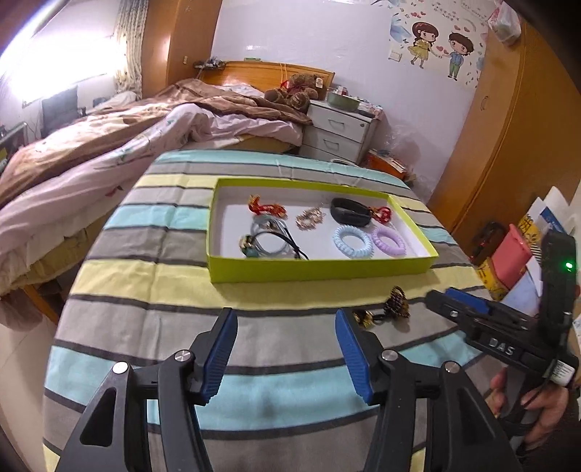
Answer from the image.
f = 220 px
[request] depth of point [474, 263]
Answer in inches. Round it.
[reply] Looks like 32 inches.
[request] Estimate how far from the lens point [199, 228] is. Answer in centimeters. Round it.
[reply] 24 centimeters, roughly.
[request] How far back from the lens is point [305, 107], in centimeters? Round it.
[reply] Maybe 116 centimeters.
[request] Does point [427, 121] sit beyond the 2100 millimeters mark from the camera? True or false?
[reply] false
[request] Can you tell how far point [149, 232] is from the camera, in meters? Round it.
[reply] That's 0.22 meters.
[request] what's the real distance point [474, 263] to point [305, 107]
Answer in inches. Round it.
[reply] I'd say 51 inches.
